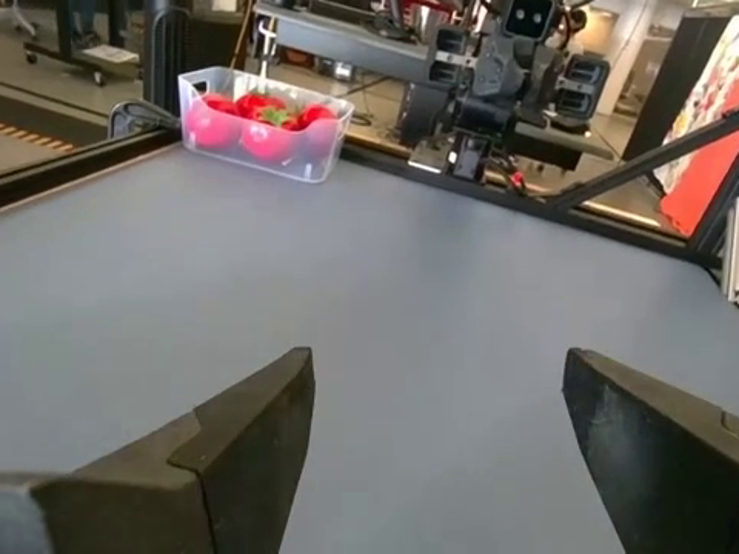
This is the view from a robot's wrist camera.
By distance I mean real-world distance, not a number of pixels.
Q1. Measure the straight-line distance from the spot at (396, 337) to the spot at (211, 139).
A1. 374 mm

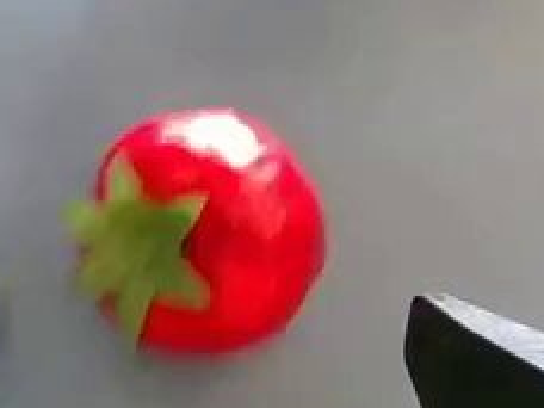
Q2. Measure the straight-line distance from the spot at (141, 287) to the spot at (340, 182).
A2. 122 mm

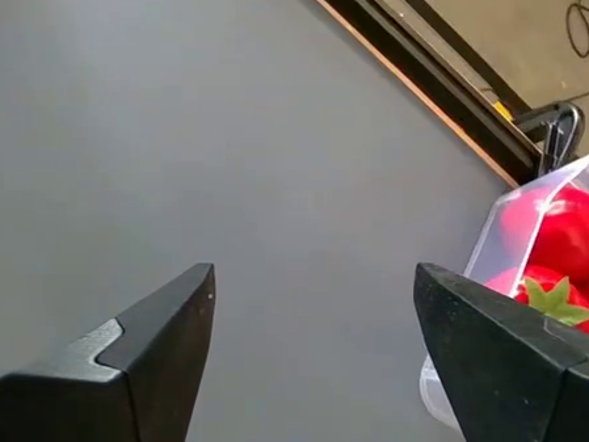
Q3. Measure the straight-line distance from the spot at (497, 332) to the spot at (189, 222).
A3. 212 mm

